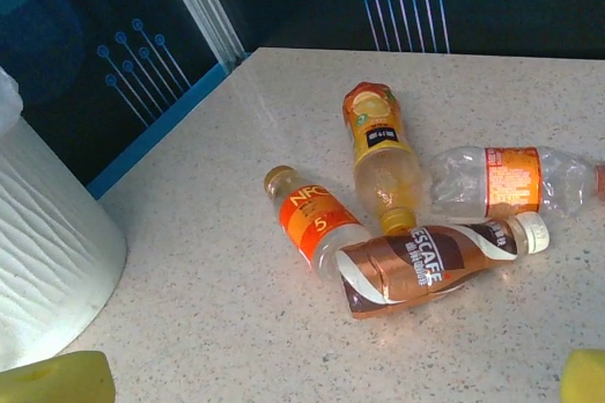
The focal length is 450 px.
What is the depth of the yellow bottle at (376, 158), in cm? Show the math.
Actual size ~ 5.5 cm
Endpoints: (354, 166), (410, 147)
Apparent size = sqrt((410 - 354)**2 + (166 - 147)**2) = 59 px
Distance from the camera = focal length * actual size / apparent size = 450 * 5.5 / 59 = 41.9 cm
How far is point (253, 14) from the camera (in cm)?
76.1
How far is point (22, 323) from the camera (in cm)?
43.0
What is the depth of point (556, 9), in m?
0.485
